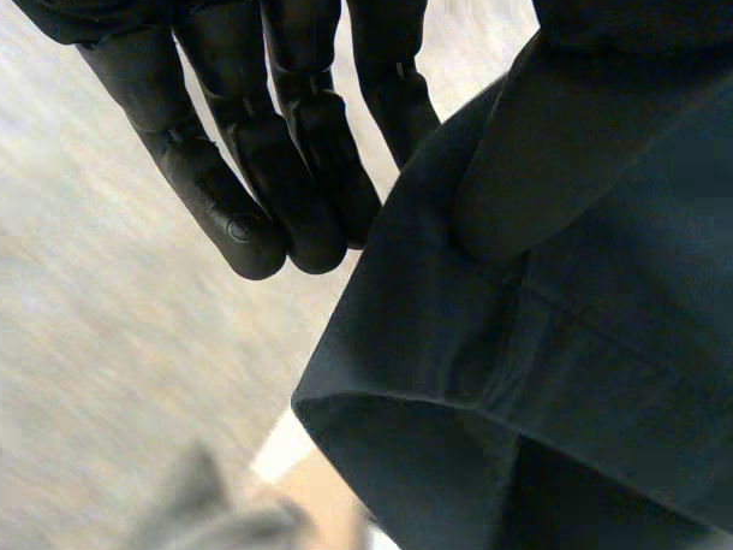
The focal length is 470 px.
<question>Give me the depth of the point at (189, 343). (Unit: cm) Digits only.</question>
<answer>61.0</answer>
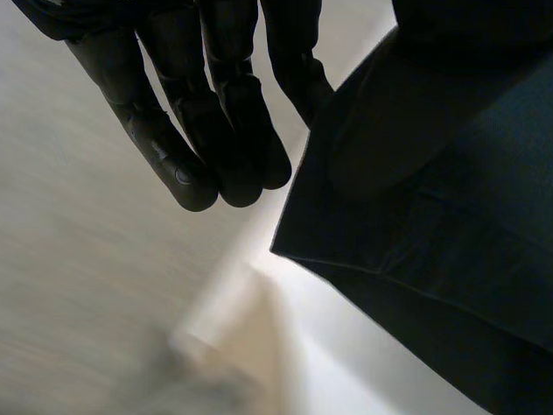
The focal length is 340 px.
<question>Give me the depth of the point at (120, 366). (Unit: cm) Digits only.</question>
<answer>59.6</answer>
